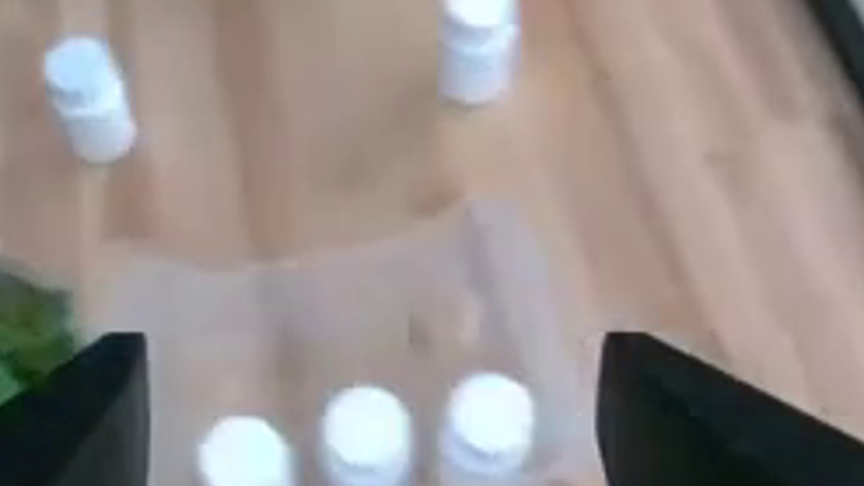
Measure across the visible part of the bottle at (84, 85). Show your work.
Real span ≈ 7.5 cm
Endpoints: (69, 38), (109, 158)
Span in the image = √((109 - 69)² + (158 - 38)²) = 126 px
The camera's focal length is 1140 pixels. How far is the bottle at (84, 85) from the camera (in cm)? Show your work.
Depth = focal length · real span / span in the image = 1140 · 7.5 / 126 = 67.9 cm
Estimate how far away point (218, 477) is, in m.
0.488
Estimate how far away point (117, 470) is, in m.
0.093
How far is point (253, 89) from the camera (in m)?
0.692
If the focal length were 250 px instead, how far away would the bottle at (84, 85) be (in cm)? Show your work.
Depth = focal length · real span / span in the image = 250 · 7.5 / 126 = 14.9 cm
